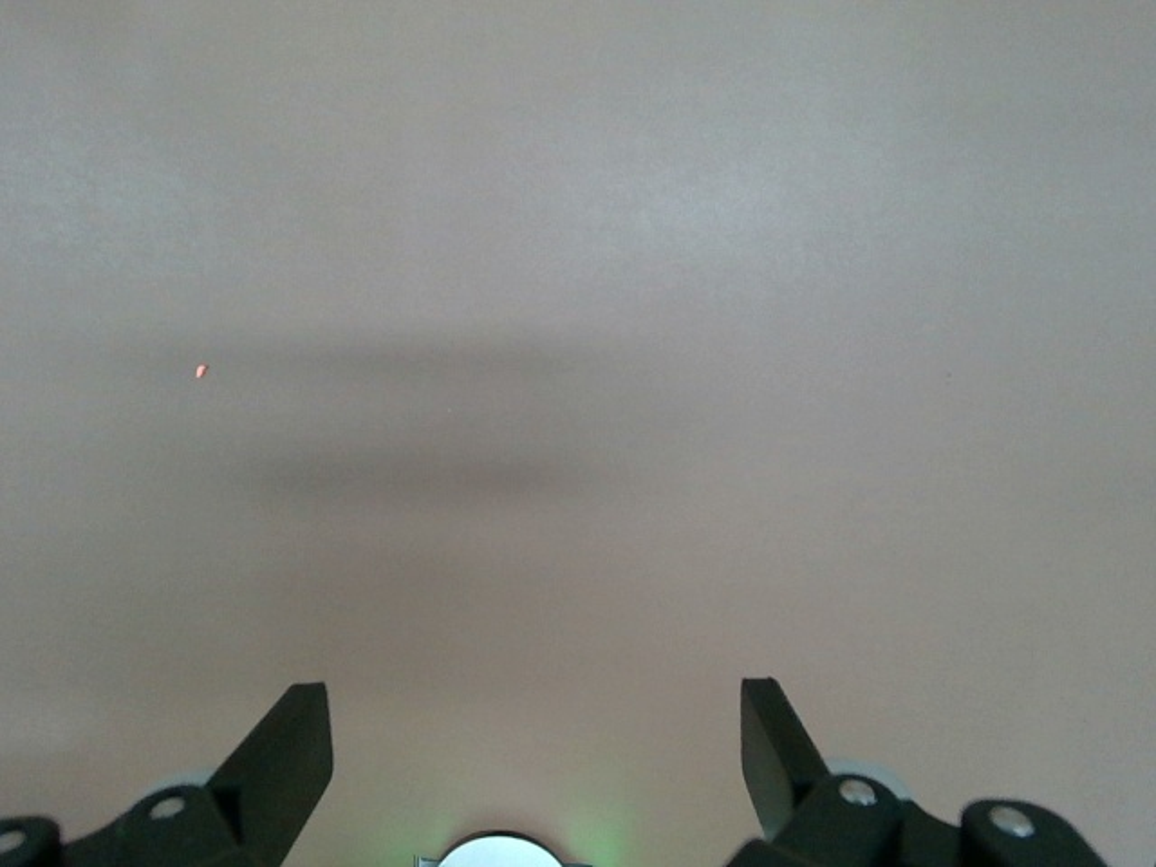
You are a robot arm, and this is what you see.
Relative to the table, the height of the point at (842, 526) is 0.000 metres.
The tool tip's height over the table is 0.455 metres.
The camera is 0.600 metres above the table.
